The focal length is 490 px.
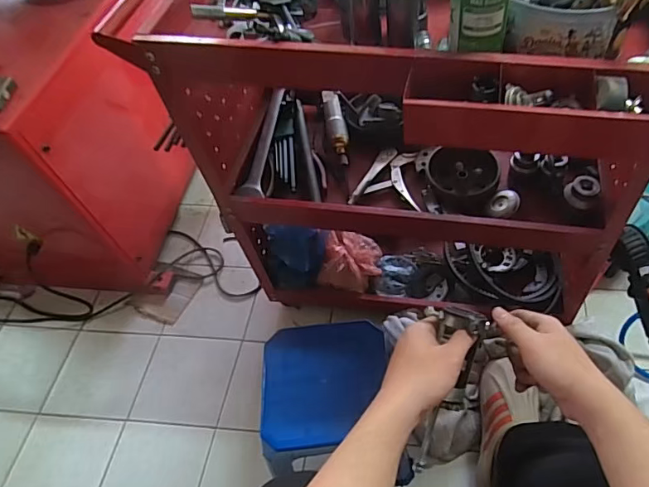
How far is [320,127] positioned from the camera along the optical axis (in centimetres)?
105.5

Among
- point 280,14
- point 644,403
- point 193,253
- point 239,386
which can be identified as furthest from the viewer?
point 193,253

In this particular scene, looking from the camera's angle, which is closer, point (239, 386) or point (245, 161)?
point (245, 161)

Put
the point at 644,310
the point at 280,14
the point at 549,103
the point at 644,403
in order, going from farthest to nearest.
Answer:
the point at 644,403
the point at 644,310
the point at 280,14
the point at 549,103

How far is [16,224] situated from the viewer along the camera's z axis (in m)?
1.22

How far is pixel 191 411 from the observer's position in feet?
3.69

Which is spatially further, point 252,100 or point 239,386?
point 239,386

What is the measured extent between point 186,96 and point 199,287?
635 millimetres

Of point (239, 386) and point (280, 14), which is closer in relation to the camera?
point (280, 14)

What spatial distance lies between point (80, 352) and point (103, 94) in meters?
0.67

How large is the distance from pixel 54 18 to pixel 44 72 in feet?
0.77

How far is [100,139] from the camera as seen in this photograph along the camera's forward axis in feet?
4.78

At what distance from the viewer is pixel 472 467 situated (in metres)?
0.94

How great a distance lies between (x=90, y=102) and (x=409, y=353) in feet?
4.07

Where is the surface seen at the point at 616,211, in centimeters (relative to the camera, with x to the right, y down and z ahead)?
(45.3, -5.0, 69.8)

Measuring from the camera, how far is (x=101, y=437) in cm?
111.7

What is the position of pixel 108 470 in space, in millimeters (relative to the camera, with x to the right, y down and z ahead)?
(-435, 469, 1071)

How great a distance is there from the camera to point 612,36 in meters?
0.56

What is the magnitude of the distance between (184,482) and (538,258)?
0.91 metres

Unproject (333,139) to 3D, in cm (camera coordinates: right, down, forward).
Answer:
(2.5, -20.4, 97.4)

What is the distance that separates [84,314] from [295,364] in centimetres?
70.3

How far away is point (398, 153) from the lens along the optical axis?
97.0 centimetres

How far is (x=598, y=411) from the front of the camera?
16.49 inches
